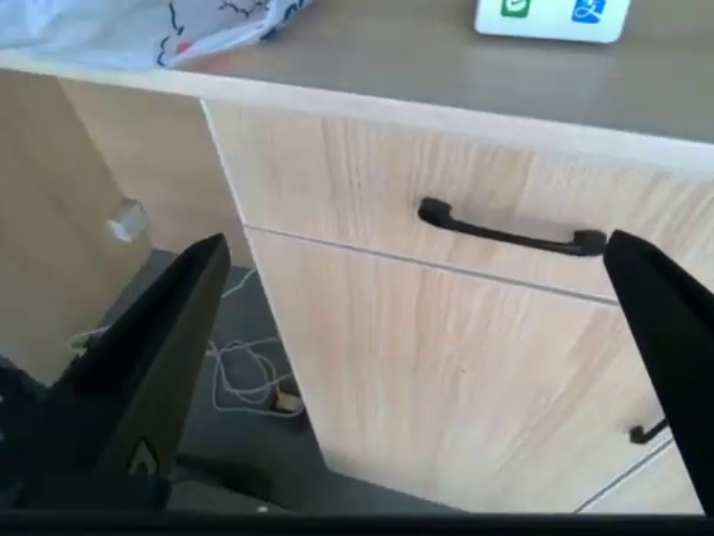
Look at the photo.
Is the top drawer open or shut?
Shut
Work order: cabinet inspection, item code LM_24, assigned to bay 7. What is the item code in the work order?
The item code is LM_24.
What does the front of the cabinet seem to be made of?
Light wood or wood-look board
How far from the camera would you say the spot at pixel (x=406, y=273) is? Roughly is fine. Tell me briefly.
The depth is 42 cm.
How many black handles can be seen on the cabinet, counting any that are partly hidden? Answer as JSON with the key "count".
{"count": 2}
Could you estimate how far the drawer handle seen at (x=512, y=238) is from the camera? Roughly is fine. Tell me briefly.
Looks like 34 cm.
